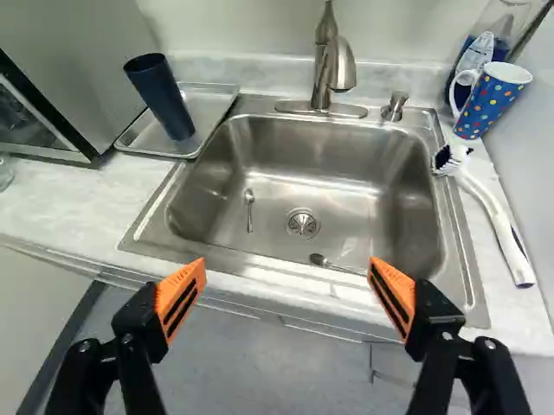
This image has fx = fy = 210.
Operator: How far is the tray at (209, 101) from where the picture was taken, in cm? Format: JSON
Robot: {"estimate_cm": 63.7}
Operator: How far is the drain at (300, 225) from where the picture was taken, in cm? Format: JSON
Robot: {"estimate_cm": 64.7}
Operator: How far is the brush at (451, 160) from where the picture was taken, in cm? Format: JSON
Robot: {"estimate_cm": 40.0}
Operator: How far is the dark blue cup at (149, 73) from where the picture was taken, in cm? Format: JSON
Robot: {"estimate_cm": 40.1}
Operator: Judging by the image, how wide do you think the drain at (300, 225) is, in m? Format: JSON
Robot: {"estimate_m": 0.108}
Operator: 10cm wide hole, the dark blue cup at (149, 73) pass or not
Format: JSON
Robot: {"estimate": true}
